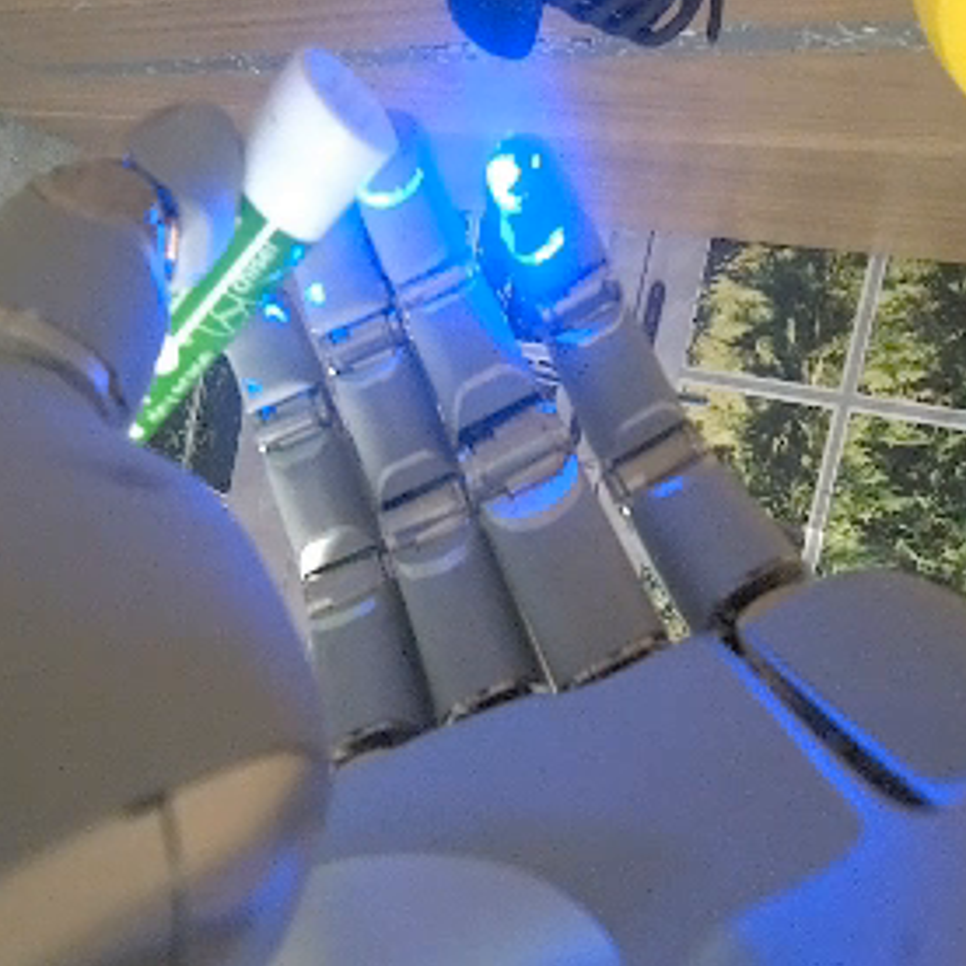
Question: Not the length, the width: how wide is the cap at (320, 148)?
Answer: 2.4 cm

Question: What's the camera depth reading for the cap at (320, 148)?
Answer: 11.8 cm

